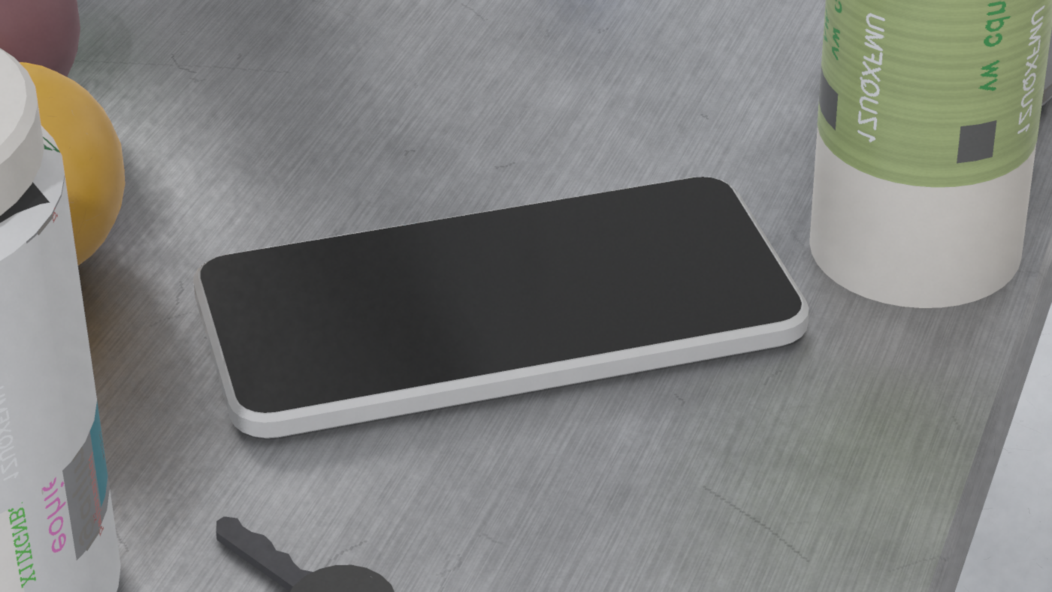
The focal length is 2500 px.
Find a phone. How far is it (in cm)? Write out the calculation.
Location: (491, 305)
Opposite edges: (211, 353), (774, 251)
Size in the image = √((774 − 211)² + (353 − 251)²) = 572 px
Actual size ≈ 15.9 cm
Depth = focal length × actual size ÷ size in the image = 2500 × 15.9 ÷ 572 = 69.5 cm
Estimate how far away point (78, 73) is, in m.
0.796
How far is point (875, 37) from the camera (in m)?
0.647
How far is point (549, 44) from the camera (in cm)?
80.7
